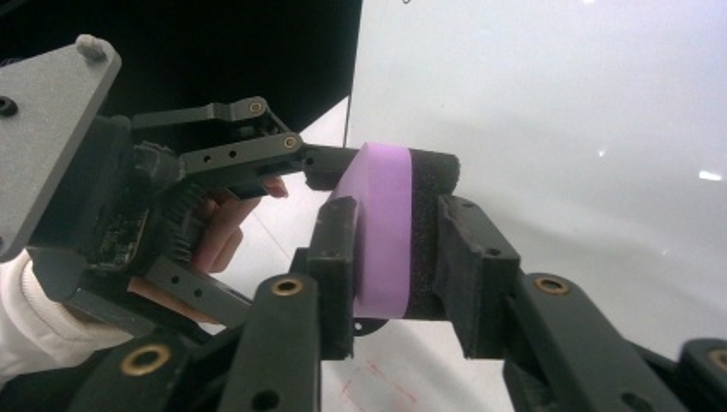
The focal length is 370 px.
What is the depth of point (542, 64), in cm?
17.5
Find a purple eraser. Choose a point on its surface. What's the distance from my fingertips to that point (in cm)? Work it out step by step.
Where the fingertips would meet: at (392, 227), depth ≈ 11.2 cm
Purple eraser: at (374, 182), depth ≈ 10.2 cm
Forward = object depth - fingertip depth = 10.2 - 11.2 = -1.0 cm
Right of the fingertips ≈ -0.6 cm
Down from the fingertips ≈ -1.3 cm
Distance = sqrt(forward^2 + right^2 + down^2) = sqrt((-1.0)^2 + (-0.6)^2 + (-1.3)^2) = 1.7 cm
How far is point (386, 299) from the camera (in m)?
0.095
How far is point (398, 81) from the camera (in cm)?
26.9
